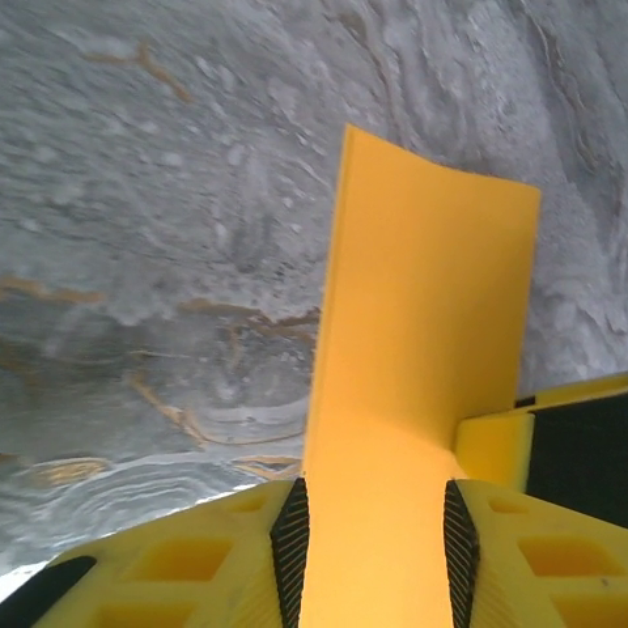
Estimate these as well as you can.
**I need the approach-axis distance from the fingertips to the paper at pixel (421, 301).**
Approx. 9.1 cm.

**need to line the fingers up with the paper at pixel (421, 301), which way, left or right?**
Right.

